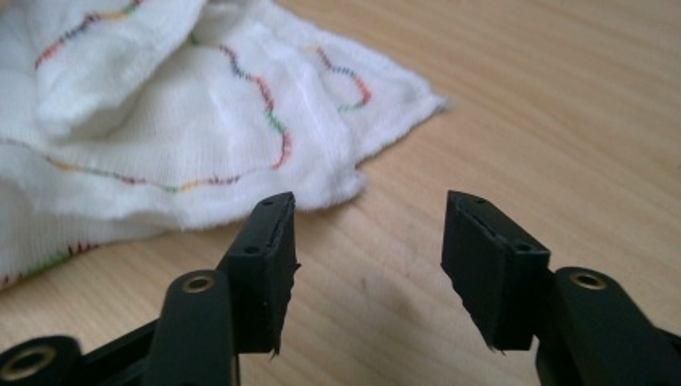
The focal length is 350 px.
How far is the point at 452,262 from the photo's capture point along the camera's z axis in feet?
0.306

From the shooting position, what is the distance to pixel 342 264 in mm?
131

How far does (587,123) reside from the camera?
0.178 metres

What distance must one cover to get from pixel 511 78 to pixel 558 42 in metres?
0.053

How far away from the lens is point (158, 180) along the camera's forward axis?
136 millimetres

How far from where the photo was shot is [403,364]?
11.4 centimetres

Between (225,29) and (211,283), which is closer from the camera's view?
(211,283)

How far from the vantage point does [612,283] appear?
6.3cm

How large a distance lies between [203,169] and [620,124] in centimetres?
20.6

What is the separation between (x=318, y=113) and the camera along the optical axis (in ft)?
0.531

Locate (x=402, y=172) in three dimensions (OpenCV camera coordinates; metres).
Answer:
(0.028, -0.009, 0.155)

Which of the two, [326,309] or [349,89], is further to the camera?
[349,89]

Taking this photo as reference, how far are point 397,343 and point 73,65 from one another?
0.521 feet

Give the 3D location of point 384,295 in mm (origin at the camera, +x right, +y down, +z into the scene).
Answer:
(16, 37, 125)

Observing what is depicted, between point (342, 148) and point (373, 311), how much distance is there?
0.224ft

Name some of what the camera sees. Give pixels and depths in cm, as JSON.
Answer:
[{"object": "cloth", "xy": [159, 121], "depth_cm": 14.6}]

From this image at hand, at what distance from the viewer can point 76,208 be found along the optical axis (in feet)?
0.403
